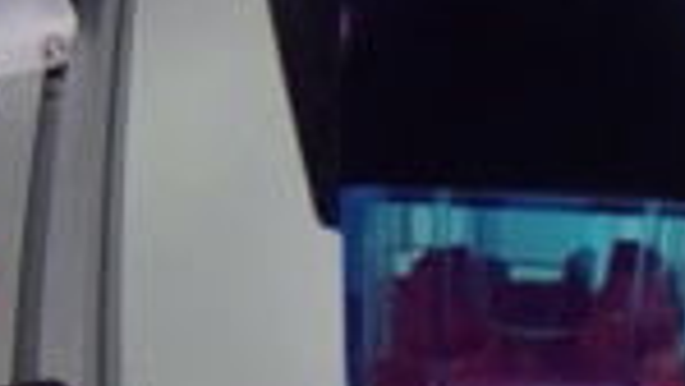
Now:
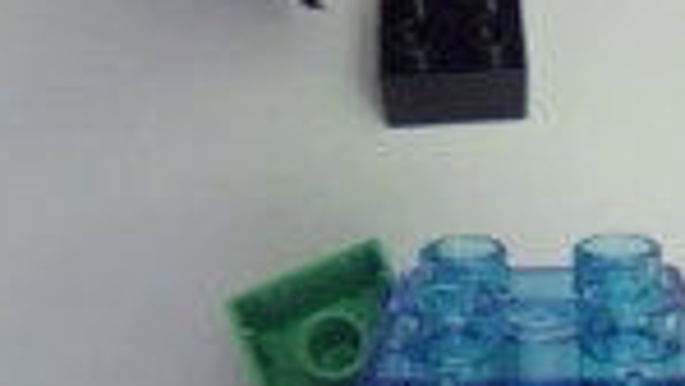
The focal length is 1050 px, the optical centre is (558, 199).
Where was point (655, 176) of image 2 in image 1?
out of view
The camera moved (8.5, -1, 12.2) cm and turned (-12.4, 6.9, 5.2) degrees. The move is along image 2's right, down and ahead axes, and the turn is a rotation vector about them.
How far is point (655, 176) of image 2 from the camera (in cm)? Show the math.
Same point in image 1: out of view, so can't triangulate
Estimated depth: about 22.8 cm
